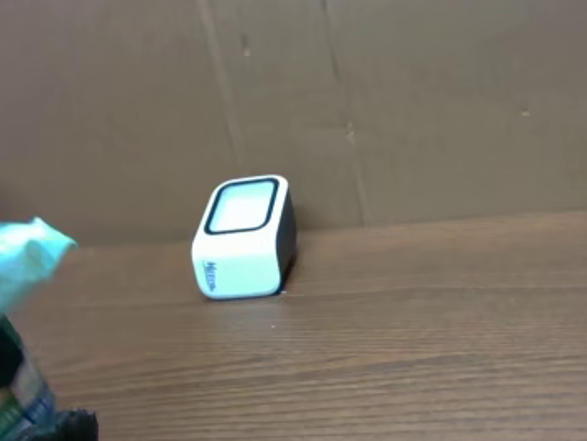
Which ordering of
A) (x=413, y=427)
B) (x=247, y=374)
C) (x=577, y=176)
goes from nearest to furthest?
(x=413, y=427), (x=247, y=374), (x=577, y=176)

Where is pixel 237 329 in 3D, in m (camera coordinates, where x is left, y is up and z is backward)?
(0.050, -0.100, -0.491)

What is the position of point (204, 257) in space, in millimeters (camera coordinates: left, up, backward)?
(85, -37, -535)

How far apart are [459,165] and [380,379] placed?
296mm

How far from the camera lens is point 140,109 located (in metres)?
0.692

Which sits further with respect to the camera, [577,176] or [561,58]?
[577,176]

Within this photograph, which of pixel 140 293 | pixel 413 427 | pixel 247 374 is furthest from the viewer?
pixel 140 293

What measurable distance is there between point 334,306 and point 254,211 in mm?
137

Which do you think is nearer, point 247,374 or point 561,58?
point 247,374

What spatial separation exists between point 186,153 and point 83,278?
0.200 m

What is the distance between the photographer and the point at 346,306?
19.06 inches

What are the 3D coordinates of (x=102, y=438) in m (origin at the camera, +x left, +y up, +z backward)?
(0.137, -0.158, -0.394)

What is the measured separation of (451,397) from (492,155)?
313mm

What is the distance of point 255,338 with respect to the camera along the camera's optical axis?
47.2 centimetres

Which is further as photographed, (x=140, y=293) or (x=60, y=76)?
(x=60, y=76)

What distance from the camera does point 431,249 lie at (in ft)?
1.805

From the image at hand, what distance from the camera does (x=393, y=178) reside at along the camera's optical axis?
2.019ft

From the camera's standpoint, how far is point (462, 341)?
397mm

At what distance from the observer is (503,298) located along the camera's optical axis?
435mm

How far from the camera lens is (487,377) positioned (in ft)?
1.162

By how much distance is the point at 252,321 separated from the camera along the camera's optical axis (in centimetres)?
49.8

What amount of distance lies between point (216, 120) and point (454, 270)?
340 mm

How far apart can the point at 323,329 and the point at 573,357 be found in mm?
201
